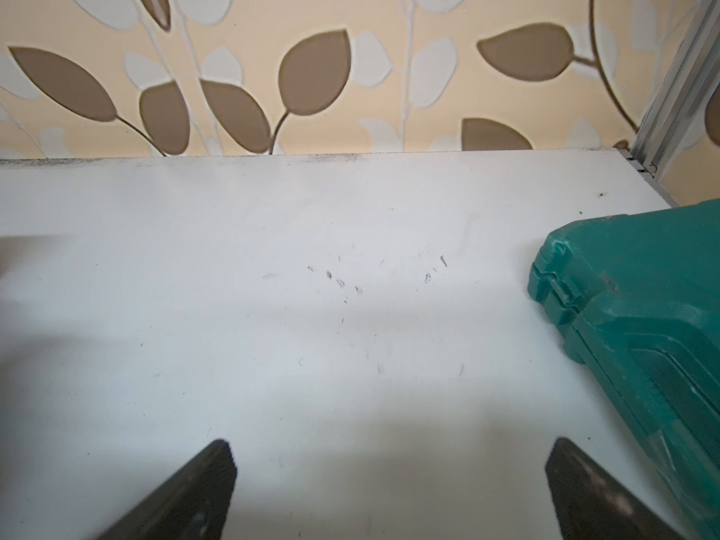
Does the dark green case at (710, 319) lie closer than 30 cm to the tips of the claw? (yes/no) yes
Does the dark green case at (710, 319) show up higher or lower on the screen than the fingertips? higher
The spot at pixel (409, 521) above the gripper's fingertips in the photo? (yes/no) no
